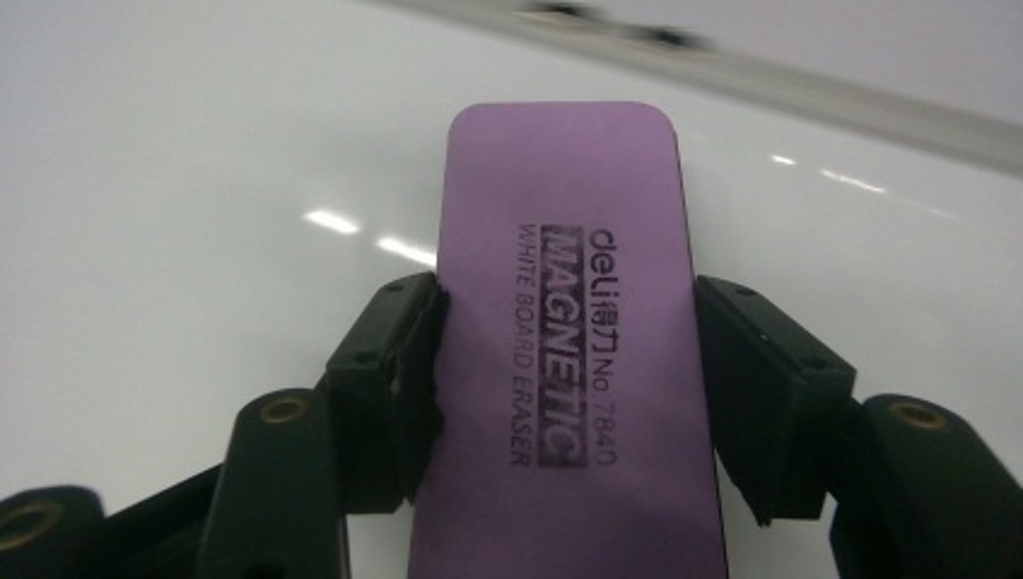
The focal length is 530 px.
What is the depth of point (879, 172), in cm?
14.2
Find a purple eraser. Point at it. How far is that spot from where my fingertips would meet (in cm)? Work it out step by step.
Where the fingertips would meet: pixel (552, 319), depth ≈ 11.2 cm
Purple eraser: pixel (570, 488), depth ≈ 7.6 cm
Ahead = object depth - fingertip depth = 7.6 - 11.2 = -3.6 cm
Right of the fingertips ≈ 0.0 cm
Down from the fingertips ≈ 2.2 cm
Total distance = √(ahead² + right² + down²) = √((-3.6)² + 0.0² + 2.2²) = 4.2 cm
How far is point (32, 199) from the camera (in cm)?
14.6
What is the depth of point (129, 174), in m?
0.148
